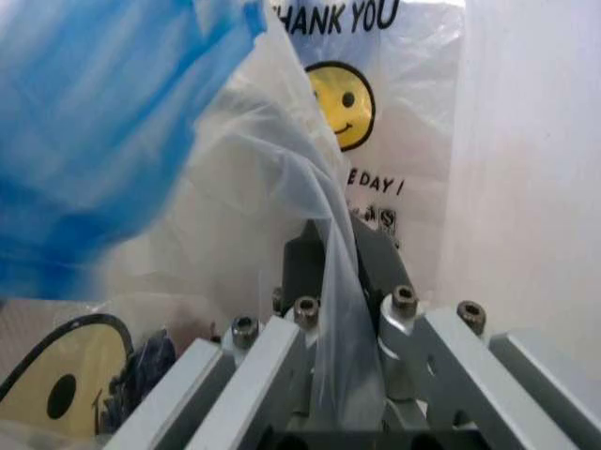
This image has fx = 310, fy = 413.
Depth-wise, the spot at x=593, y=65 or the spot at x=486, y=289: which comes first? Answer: The closer one is the spot at x=593, y=65.
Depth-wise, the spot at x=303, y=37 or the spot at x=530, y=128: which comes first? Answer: The closer one is the spot at x=530, y=128.
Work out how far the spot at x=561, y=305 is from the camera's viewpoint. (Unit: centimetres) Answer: The spot at x=561, y=305 sits about 35.8 centimeters away.
